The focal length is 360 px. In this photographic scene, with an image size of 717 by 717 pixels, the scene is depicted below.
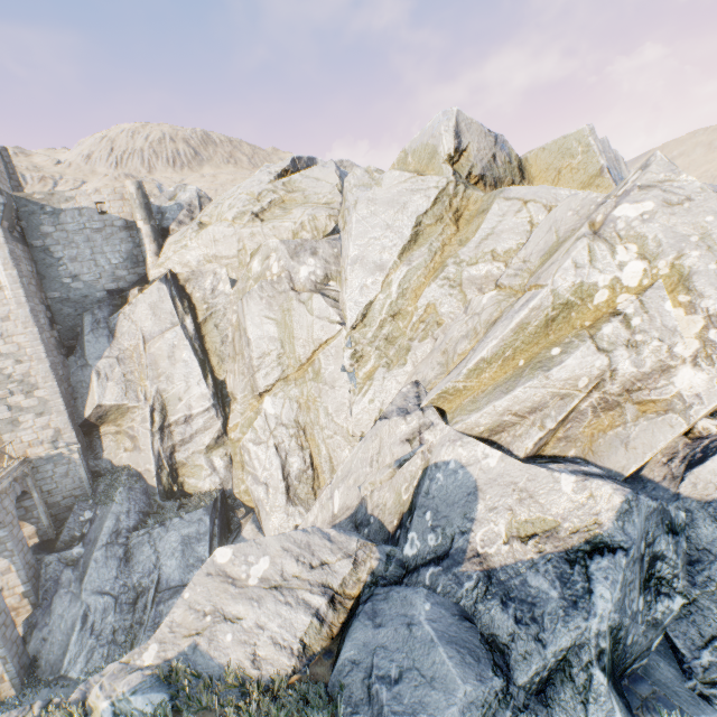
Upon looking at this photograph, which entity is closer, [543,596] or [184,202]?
[543,596]

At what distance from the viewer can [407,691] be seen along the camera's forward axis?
470 centimetres

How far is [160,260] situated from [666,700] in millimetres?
26697

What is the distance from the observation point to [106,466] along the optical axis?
68.2ft

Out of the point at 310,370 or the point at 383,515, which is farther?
the point at 310,370

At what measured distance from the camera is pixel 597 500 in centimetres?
522

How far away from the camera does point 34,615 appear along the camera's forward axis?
17203 millimetres

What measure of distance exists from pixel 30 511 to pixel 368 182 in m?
24.9

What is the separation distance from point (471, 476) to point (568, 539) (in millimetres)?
2081

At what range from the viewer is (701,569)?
5.14m

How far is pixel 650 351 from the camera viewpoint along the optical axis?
6426mm

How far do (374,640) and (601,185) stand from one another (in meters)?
18.9

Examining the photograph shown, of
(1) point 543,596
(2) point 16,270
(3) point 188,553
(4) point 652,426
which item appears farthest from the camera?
(2) point 16,270

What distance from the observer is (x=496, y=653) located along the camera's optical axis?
4.84 metres

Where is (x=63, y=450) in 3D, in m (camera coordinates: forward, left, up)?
(19.92, 16.40, -5.14)

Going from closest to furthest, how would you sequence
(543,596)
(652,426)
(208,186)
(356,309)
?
(543,596) < (652,426) < (356,309) < (208,186)

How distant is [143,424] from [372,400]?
47.7 feet

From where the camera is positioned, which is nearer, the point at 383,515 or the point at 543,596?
the point at 543,596

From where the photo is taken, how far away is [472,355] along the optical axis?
9312 mm

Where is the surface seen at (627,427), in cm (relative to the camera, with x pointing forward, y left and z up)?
(668, -502, -128)

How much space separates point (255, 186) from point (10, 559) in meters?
23.6

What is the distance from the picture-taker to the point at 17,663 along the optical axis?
15.0m

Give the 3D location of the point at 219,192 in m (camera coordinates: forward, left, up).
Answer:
(55.09, 21.43, 25.57)
